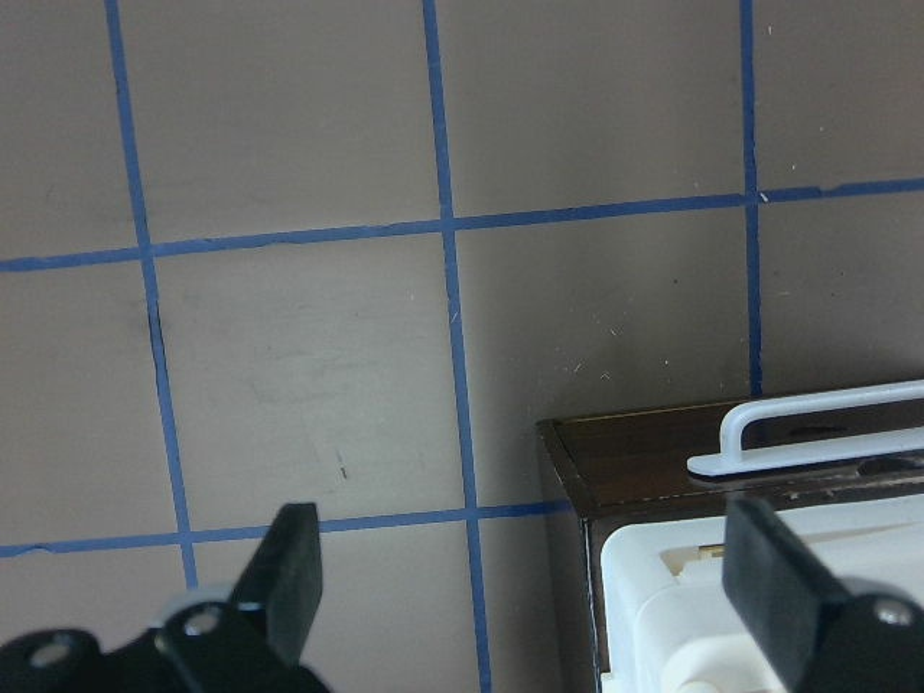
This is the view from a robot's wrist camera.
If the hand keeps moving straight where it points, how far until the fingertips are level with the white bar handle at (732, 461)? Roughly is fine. Around 21 centimetres to go.
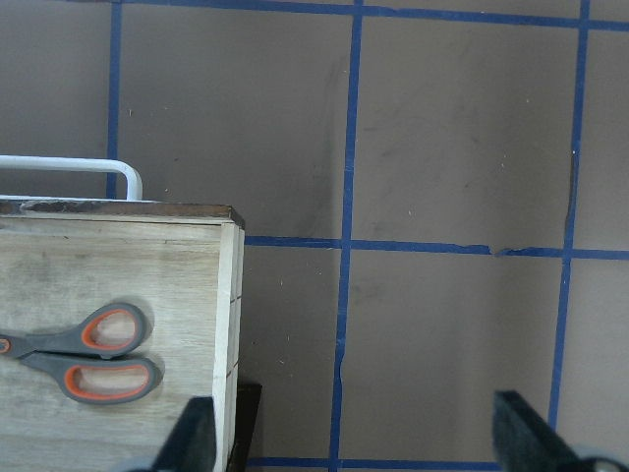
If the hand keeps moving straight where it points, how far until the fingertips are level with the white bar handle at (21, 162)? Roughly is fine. Around 18 centimetres to go.
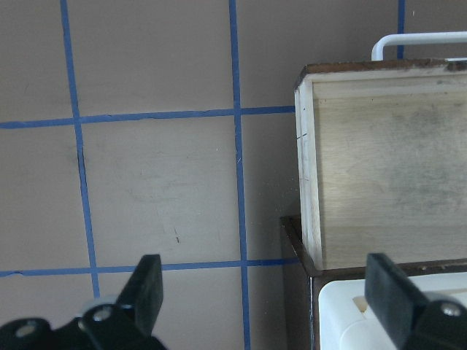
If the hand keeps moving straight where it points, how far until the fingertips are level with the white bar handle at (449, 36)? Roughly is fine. Around 24 centimetres to go.
